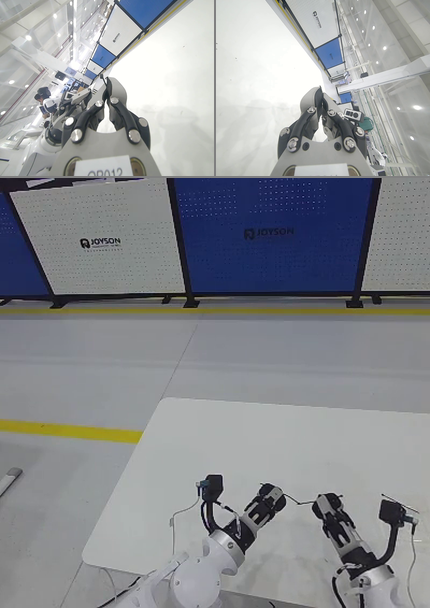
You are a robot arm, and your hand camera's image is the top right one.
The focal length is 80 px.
<question>At what distance from the camera does the point at (375, 134) appear?
A) 335.7 in B) 81.4 in C) 165.4 in</question>
<answer>C</answer>
<question>Checking: how far is the point at (277, 46) from my camera right now?
A) 5.1 in B) 10.9 in C) 7.5 in</question>
<answer>B</answer>
<question>Give an estimate of the distance between the point at (251, 105) and the point at (322, 44).
A) 407.3 in B) 105.5 in C) 207.3 in</question>
<answer>B</answer>
<question>Using depth, how far is the point at (241, 59) from the point at (277, 46)?
A) 11.0 in B) 6.0 in</question>
<answer>B</answer>
<question>Is the camera more than 300 in away from the point at (385, 100)?
A) No B) Yes</question>
<answer>A</answer>
